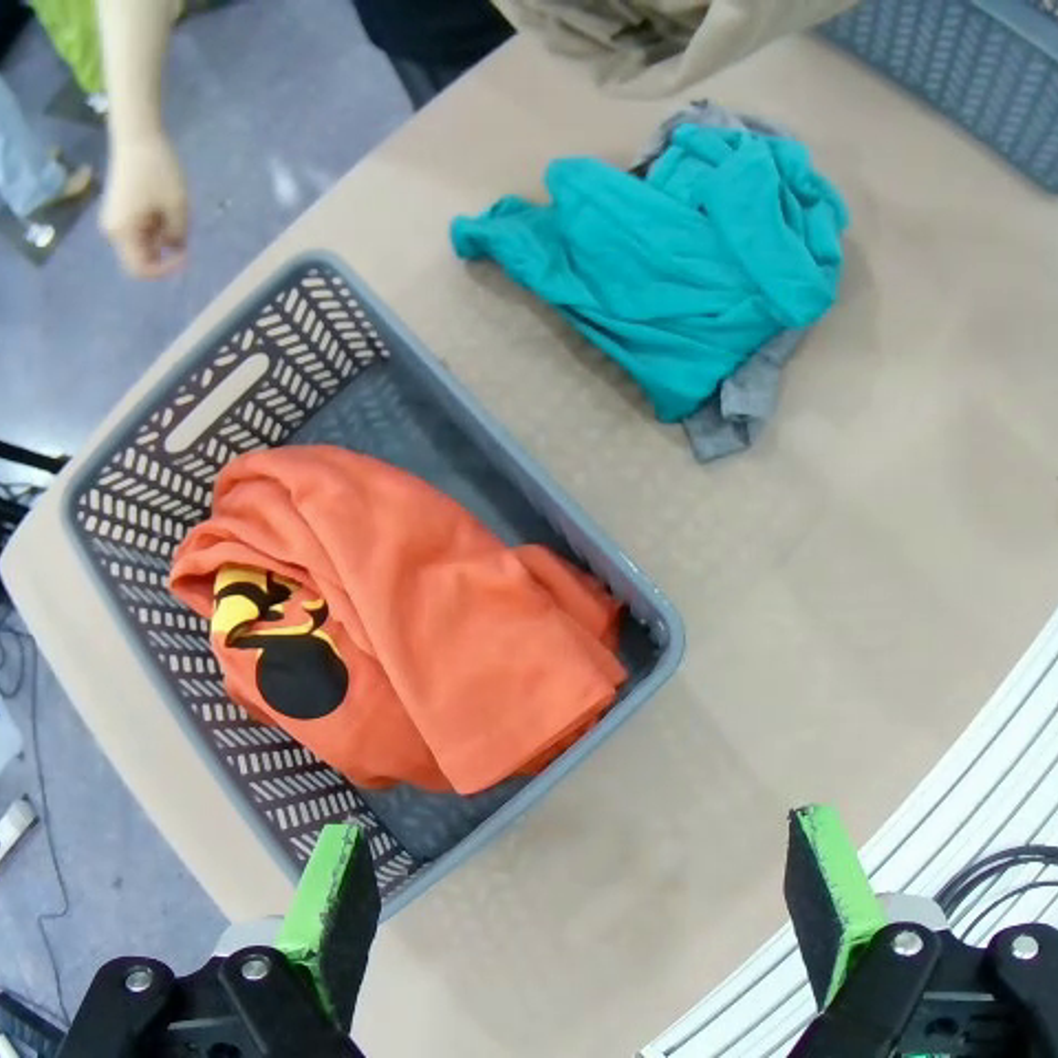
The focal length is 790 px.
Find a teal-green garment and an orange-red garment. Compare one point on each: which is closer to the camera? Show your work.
Teal-green garment: at (693, 254), depth ≈ 44.9 cm
Orange-red garment: at (441, 642), depth ≈ 39.9 cm
Depths: 39.9 < 44.9
Closer: orange-red garment
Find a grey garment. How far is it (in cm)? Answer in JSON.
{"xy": [746, 413], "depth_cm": 46.1}
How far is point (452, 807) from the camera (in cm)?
47.2
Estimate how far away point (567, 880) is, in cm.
45.9
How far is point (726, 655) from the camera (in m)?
0.47
